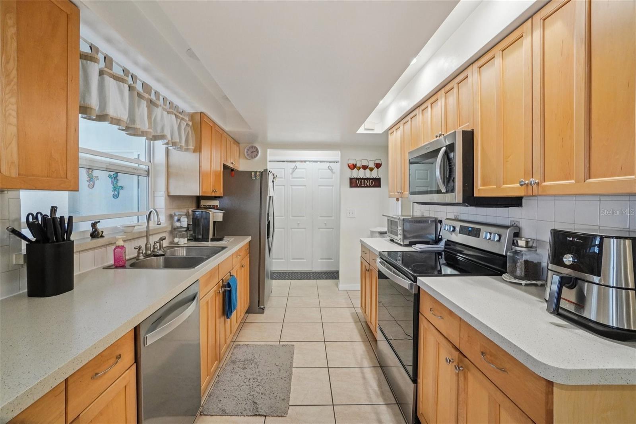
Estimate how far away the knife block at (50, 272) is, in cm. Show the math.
Edges: (49, 243), (49, 297)
Real size ~ 24.7 cm
Size in the image = 297 - 243 = 54 px
Focal length ~ 260 px
Distance = focal length * real size / size in the image = 260 * 24.7 / 54 = 118.9 cm
